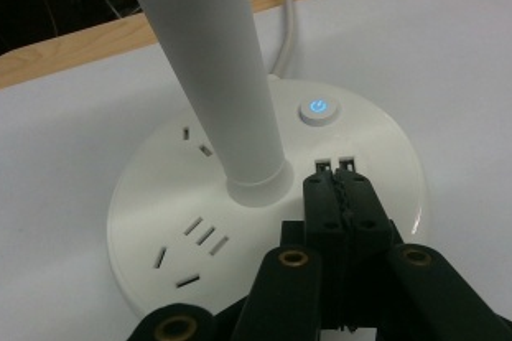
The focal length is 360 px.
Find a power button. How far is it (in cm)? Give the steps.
Position in the image: (318, 107)
Edge pixels: (300, 111), (338, 111)
Apparent size = 338 - 300 = 38 px
Physical size ≈ 1.5 cm
Distance from the camera = focal length · physical size / apparent size = 360 · 1.5 / 38 = 14.2 cm
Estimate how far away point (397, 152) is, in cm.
13.1
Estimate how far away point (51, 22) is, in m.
1.163
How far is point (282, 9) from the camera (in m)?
0.255
